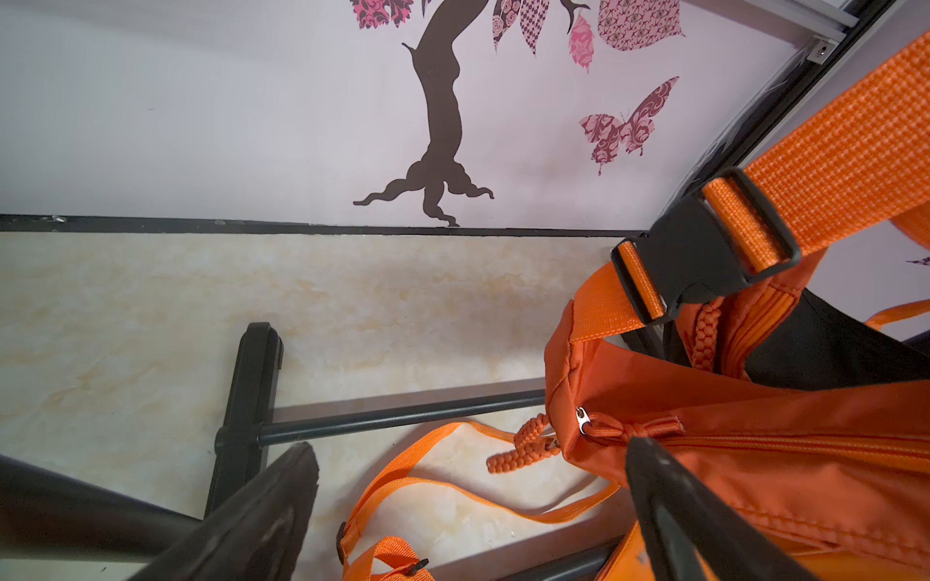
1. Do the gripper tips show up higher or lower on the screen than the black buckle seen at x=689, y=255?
Lower.
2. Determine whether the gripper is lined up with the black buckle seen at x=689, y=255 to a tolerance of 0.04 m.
No.
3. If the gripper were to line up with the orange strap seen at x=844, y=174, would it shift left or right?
Right.
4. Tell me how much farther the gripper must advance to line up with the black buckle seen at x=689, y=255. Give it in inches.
2.7 in.
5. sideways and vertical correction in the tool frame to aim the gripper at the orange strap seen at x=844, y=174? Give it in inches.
Right by 4.9 in, up by 2.7 in.
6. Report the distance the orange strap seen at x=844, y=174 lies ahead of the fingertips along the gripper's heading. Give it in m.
0.049 m.
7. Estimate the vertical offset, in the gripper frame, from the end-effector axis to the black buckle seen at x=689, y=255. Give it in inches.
Up by 1.3 in.
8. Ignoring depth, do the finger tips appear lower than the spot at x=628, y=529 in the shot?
No.
